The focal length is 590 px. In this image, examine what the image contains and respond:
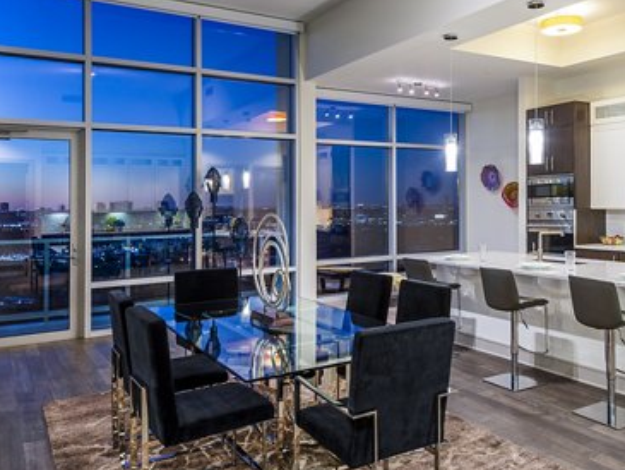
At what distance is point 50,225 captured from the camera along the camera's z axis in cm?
652

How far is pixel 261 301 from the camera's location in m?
4.50

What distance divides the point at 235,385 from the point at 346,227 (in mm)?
5444

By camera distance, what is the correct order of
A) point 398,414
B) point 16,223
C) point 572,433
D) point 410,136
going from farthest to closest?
1. point 410,136
2. point 16,223
3. point 572,433
4. point 398,414

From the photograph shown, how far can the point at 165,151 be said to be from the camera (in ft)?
22.6

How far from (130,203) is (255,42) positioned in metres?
2.44

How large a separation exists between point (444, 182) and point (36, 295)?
5.96m

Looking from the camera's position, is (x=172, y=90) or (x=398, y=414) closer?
(x=398, y=414)

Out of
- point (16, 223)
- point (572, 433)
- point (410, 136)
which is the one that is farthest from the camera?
point (410, 136)

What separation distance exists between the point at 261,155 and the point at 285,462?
4.66 meters

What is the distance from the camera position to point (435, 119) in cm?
932

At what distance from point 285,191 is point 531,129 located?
345 centimetres

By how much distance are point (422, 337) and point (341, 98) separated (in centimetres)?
639

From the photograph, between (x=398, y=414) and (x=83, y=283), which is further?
(x=83, y=283)

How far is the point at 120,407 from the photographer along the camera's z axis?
3509mm

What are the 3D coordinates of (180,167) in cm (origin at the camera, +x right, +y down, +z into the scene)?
(-149, -79, 696)

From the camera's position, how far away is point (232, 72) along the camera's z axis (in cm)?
705

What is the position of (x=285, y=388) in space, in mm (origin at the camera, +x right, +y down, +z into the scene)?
(-126, 761, 3026)

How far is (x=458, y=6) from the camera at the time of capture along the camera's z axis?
4.68 metres

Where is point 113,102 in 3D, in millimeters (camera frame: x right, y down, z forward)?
(-2122, -1449, 6613)

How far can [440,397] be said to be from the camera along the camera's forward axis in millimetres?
2537

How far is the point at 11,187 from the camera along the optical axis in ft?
20.9

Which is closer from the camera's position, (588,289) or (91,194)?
(588,289)
